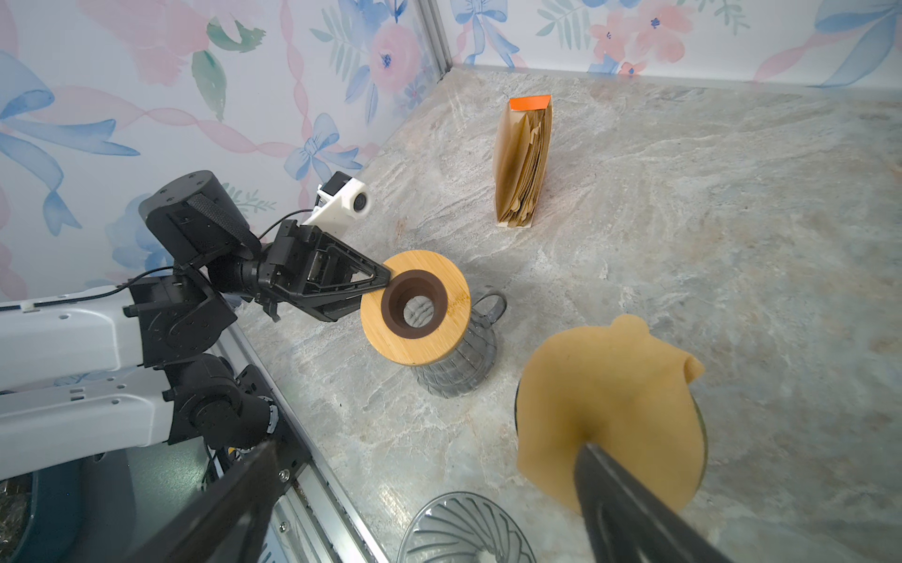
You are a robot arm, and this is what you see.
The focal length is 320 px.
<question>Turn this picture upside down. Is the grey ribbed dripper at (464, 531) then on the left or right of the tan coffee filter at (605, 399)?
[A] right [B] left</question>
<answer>[A] right</answer>
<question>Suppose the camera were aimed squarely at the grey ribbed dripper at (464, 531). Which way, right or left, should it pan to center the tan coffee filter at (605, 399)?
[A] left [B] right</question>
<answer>[B] right</answer>
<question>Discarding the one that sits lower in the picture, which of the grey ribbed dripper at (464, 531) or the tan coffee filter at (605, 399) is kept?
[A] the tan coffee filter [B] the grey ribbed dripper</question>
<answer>[A] the tan coffee filter</answer>
